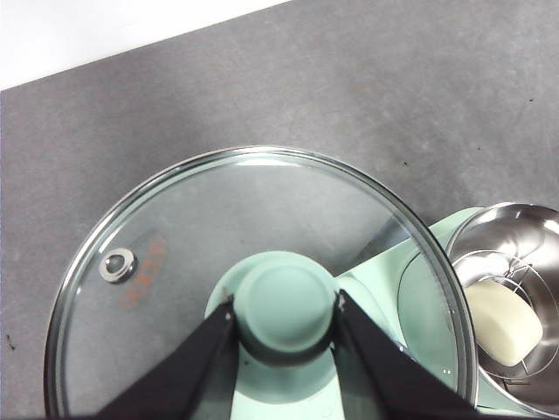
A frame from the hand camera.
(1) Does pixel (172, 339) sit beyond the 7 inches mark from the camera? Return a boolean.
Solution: true
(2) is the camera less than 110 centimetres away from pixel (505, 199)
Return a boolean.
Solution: true
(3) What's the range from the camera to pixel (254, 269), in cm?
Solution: It's 11.3 centimetres away.
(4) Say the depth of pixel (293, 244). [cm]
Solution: That's 36.1 centimetres.
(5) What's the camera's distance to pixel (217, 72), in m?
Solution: Roughly 0.508 metres.
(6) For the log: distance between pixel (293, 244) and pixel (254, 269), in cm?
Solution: Estimated: 24.8 centimetres.
